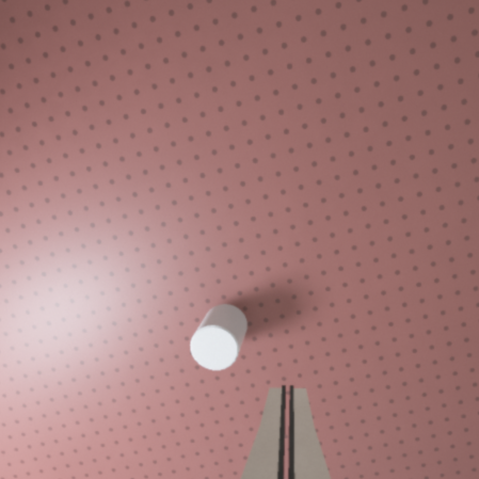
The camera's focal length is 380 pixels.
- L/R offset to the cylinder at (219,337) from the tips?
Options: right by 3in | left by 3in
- left by 3in
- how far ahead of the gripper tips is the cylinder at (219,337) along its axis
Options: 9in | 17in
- 9in
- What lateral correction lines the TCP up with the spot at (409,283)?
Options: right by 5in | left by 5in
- right by 5in
